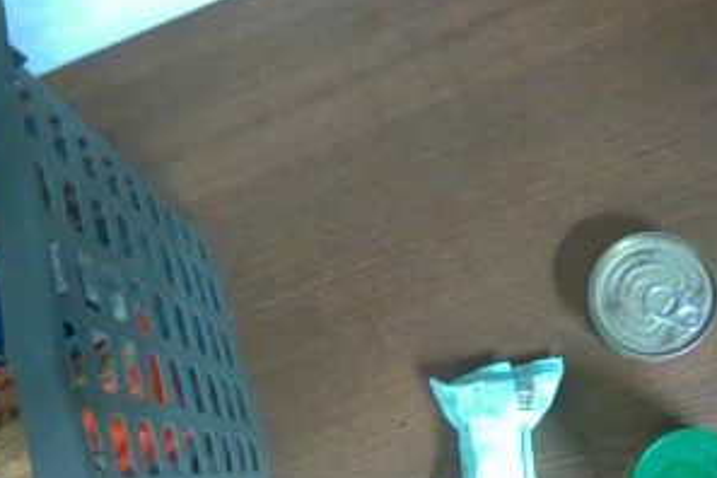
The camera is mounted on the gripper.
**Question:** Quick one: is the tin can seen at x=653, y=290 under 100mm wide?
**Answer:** Yes

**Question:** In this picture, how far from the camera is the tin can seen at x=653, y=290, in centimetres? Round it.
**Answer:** Depth: 46cm.

